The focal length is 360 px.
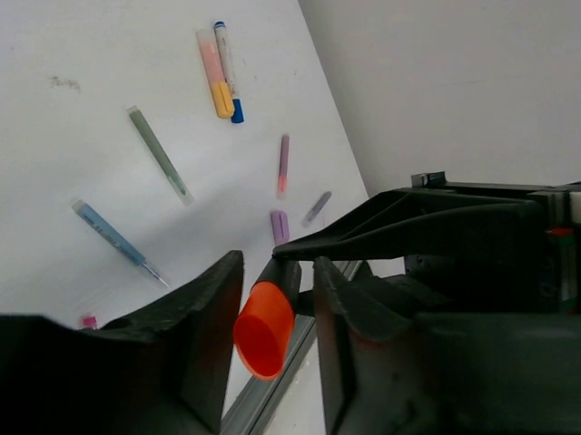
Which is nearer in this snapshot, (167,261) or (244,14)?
(167,261)

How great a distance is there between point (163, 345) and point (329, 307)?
0.044 meters

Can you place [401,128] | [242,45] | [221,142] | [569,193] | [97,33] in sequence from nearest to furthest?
[569,193] < [97,33] < [221,142] < [242,45] < [401,128]

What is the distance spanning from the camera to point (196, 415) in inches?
3.21

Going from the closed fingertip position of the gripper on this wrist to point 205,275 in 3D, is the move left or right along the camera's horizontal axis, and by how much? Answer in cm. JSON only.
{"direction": "left", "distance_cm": 2.1}

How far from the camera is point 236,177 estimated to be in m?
0.490

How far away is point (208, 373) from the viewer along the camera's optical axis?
0.092 m

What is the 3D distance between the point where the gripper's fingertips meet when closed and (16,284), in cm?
23.9

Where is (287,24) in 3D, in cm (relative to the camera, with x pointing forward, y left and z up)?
(67.0, 0.6, 37.3)

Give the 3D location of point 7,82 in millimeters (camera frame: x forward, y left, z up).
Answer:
(286, 230, 112)

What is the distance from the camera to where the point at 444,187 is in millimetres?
188

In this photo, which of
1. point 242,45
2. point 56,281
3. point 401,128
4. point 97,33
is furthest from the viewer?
point 401,128

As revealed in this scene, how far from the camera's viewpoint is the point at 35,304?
10.95 inches

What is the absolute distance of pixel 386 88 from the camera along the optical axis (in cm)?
77.9

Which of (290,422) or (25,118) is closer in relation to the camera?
(25,118)

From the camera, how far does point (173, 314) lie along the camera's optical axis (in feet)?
0.267

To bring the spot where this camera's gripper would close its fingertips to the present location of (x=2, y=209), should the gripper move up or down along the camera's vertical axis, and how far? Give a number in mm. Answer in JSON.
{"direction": "up", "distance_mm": 25}

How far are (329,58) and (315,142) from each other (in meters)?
0.257

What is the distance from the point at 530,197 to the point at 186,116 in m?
0.390

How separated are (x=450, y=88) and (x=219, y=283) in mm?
759

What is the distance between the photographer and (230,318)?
122 mm

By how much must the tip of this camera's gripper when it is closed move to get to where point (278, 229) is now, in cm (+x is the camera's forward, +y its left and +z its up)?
(38.7, 1.2, 0.3)

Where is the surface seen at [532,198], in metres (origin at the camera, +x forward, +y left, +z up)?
(0.131, -0.090, 0.008)

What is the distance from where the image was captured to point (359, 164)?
893 mm

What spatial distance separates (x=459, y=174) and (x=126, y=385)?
84.5 cm

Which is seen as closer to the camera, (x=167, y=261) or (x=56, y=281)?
(x=56, y=281)

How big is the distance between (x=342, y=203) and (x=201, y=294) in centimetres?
65.9
